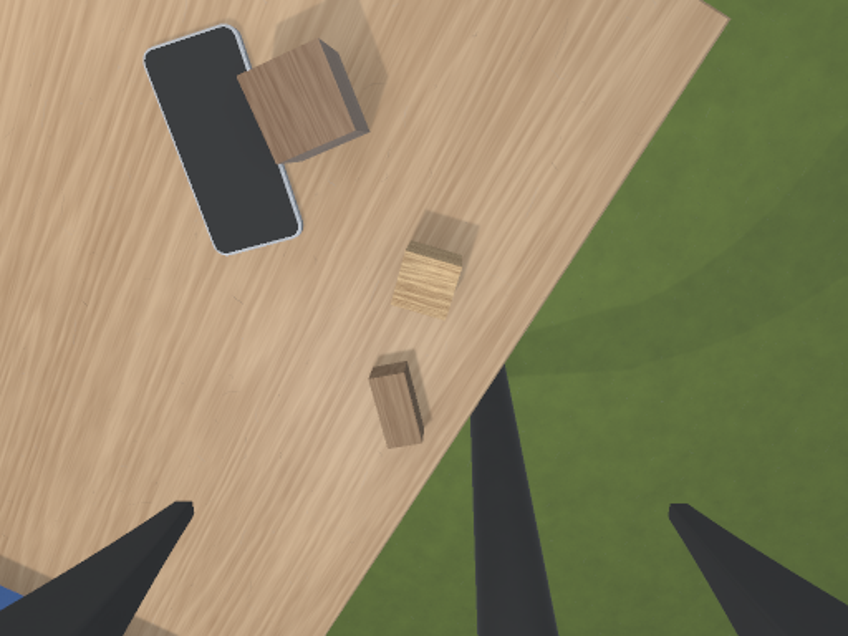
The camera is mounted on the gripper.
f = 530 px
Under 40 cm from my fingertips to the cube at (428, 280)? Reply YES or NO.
YES.
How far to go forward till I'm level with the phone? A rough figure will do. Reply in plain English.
The along-axis distance from the fingertips to the phone works out to 29 cm.
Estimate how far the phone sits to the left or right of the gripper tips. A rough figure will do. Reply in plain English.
Taken left-right from the claw, the phone is located 15 cm left.
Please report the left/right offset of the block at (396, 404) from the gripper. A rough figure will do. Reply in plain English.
Relative to the jaws, the side-to-side position of the block at (396, 404) is 3 cm left.
